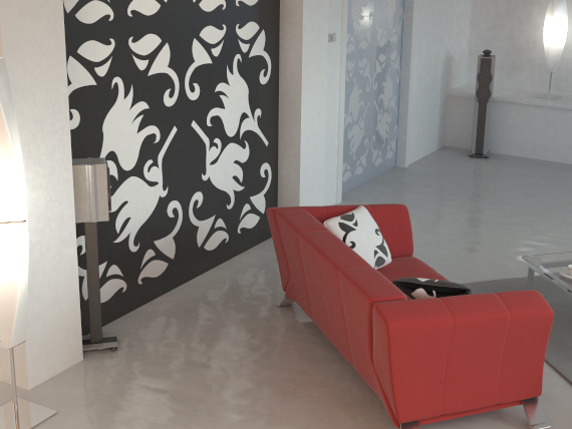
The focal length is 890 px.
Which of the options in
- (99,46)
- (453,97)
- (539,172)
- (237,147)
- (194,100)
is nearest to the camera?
(99,46)

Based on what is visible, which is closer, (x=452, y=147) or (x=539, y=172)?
(x=539, y=172)

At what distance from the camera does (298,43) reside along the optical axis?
21.8ft

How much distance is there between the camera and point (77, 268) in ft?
16.3

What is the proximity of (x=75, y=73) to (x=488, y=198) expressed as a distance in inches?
176

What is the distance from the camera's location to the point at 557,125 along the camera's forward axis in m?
9.46

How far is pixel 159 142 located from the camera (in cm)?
569

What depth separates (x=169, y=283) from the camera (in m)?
6.05

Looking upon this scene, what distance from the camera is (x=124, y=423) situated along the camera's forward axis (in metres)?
4.49

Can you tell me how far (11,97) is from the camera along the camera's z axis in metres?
4.10

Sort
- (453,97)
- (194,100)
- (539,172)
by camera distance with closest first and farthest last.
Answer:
(194,100)
(539,172)
(453,97)

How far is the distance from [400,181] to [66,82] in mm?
4668

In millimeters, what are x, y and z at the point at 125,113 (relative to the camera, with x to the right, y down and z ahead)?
(-947, -601, 5376)

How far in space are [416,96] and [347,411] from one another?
5.27m

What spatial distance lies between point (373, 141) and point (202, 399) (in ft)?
14.9

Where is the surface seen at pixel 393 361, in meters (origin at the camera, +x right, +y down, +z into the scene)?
(0.49, 0.67, 4.06)

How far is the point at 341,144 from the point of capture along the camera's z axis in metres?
7.87

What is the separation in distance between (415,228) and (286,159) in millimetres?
1277

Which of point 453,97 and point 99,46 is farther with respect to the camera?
point 453,97

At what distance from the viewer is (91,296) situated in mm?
5147

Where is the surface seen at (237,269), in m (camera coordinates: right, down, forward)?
(-0.35, 0.39, 6.46)

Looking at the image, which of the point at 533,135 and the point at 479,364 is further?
the point at 533,135

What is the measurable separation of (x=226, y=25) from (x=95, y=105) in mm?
1338
